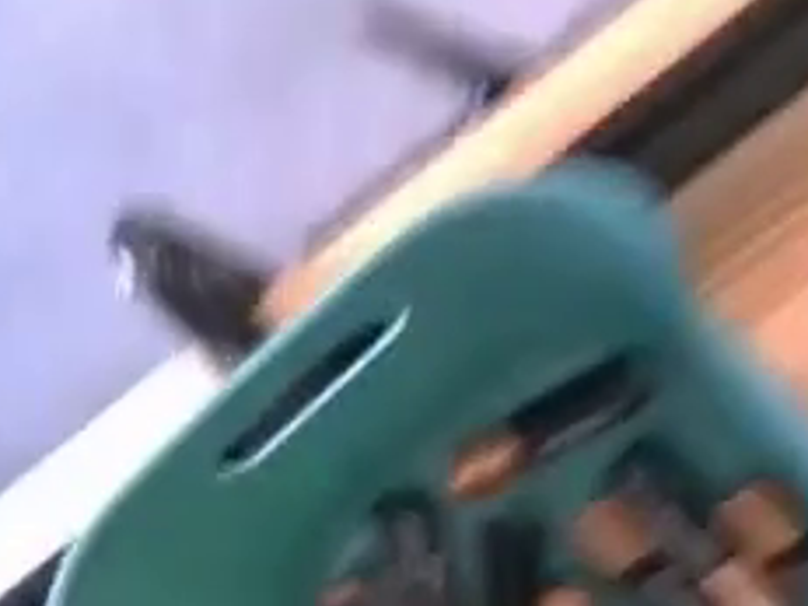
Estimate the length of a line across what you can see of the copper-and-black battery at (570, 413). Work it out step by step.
Actual size ≈ 5.1 cm
Endpoints: (448, 482), (643, 373)
Size in pixels = sqrt((643 - 448)^2 + (482 - 373)^2) = 223 px
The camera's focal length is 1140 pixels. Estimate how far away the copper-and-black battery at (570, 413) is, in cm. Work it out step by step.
Distance from the camera = focal length * actual size / size in pixels = 1140 * 5.1 / 223 = 26.1 cm
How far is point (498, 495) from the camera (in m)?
0.264
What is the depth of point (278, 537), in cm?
25.1
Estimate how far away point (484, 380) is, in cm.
25.7
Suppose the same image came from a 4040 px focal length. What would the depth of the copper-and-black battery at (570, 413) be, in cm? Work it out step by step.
Distance from the camera = focal length * actual size / size in pixels = 4040 * 5.1 / 223 = 92.4 cm
